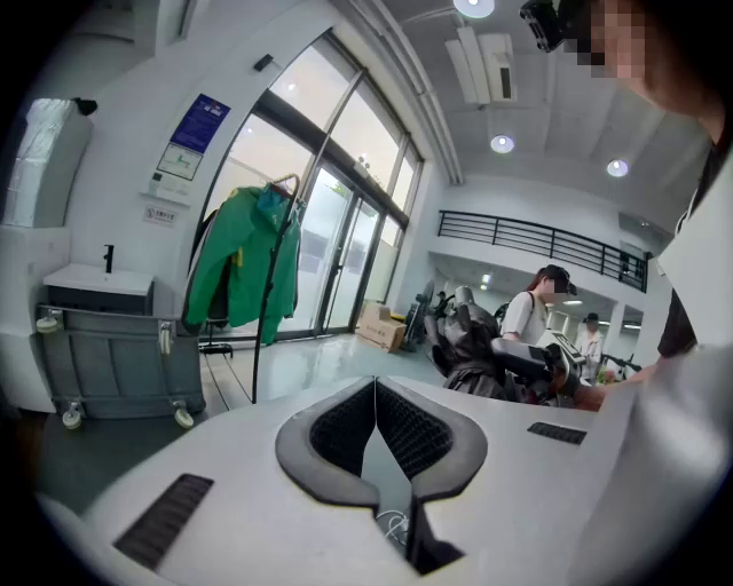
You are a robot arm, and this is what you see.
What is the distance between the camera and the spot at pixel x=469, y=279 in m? 5.15
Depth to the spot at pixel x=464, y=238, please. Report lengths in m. 4.30
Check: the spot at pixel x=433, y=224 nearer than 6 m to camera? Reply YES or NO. YES
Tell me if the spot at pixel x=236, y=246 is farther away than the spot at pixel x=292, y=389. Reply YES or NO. NO
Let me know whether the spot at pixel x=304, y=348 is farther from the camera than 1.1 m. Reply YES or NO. YES
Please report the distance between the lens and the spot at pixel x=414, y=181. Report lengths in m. 3.78
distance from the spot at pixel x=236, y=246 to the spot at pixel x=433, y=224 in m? 4.79
